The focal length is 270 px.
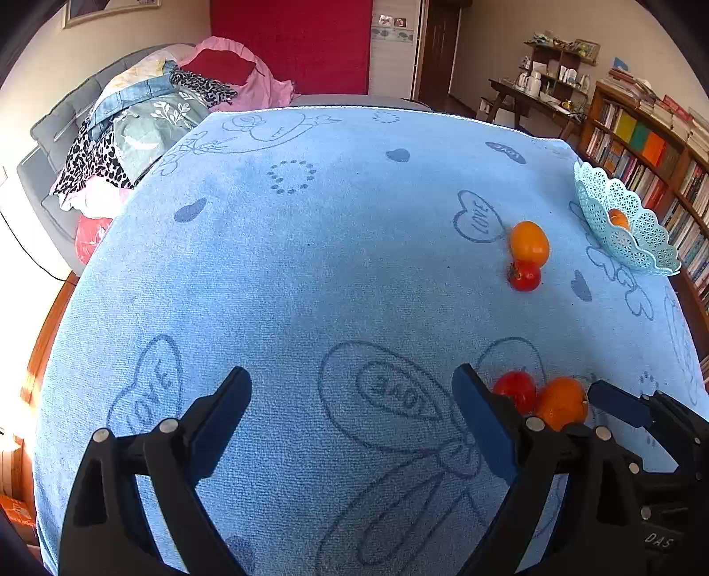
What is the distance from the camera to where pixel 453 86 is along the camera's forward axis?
12.290 ft

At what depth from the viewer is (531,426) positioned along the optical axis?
0.214 ft

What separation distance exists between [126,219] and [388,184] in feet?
0.920

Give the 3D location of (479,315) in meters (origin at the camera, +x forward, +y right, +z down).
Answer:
(0.174, 0.088, 0.016)

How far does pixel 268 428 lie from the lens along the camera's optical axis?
124 millimetres

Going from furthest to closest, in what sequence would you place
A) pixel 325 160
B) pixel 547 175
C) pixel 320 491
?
1. pixel 547 175
2. pixel 325 160
3. pixel 320 491

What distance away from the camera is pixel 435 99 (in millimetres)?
3527

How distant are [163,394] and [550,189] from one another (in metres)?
0.476

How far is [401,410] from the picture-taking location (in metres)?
0.136

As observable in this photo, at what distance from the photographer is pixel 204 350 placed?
0.474 ft

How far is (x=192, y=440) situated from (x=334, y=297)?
0.409 ft

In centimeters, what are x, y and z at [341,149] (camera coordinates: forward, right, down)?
(29.1, -1.2, -17.0)

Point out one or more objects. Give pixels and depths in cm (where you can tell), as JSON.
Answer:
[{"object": "towel-covered table", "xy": [309, 265], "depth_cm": 18.7}, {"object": "bookshelf", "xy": [642, 150]}, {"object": "basket", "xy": [621, 221]}]

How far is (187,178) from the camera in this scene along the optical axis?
251 mm

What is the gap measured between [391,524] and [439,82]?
5.648 metres

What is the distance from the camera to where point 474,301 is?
0.180 m

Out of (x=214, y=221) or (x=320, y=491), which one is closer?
(x=320, y=491)

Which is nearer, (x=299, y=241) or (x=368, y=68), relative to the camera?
(x=299, y=241)
